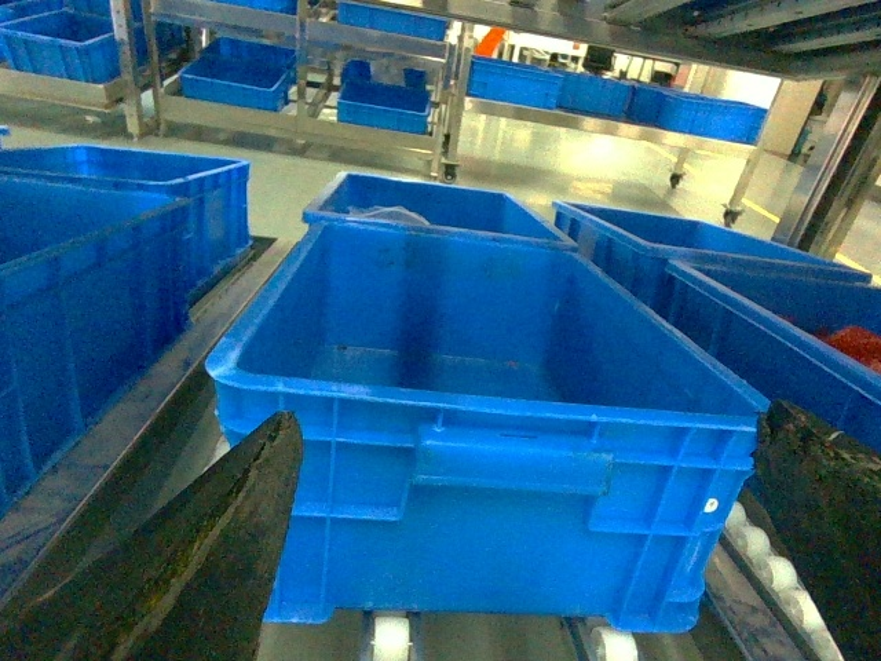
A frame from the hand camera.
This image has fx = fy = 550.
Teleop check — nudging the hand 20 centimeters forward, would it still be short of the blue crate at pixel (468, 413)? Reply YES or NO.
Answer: NO
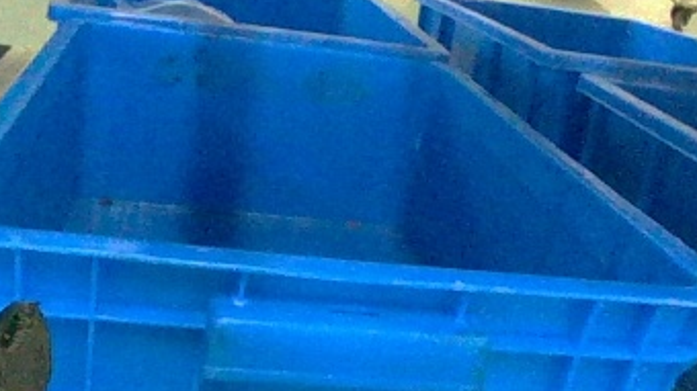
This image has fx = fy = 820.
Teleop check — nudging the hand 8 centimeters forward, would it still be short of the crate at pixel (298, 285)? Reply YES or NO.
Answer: YES
